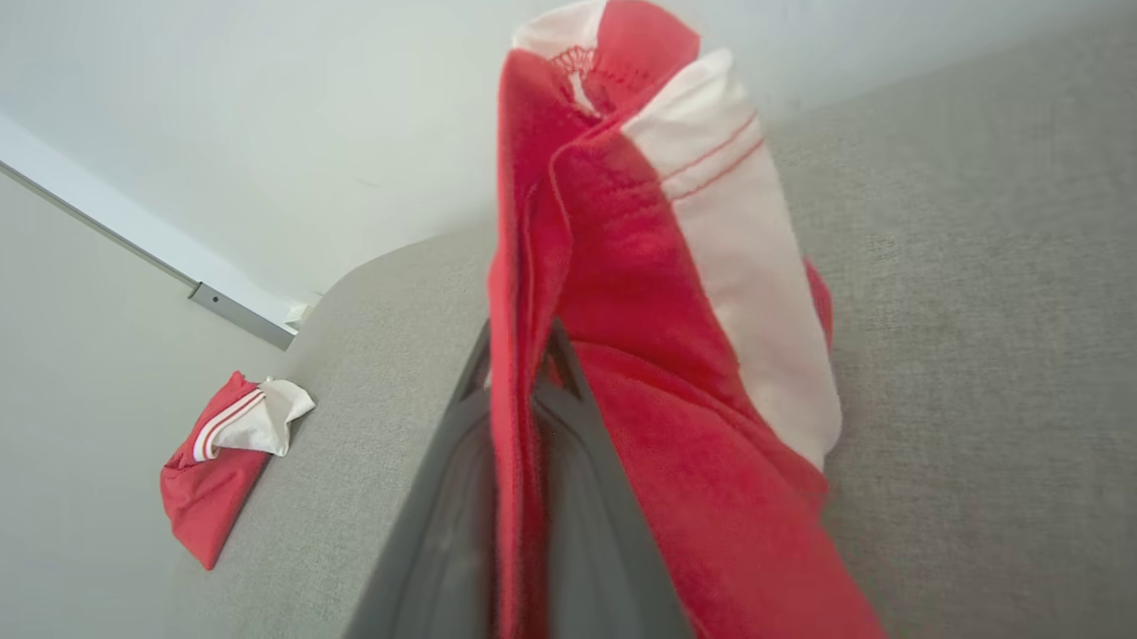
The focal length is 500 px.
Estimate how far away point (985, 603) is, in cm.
13.8
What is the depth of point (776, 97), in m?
0.44
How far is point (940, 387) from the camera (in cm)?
17.5
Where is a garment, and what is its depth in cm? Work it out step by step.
Position in the image: (212, 467)
Edges: (188, 436), (255, 480)
Size in pixels = sqrt((255 - 188)^2 + (480 - 436)^2) = 80 px
True size: about 6.5 cm
Distance from the camera = focal length * true size / size in pixels = 500 * 6.5 / 80 = 40.6 cm
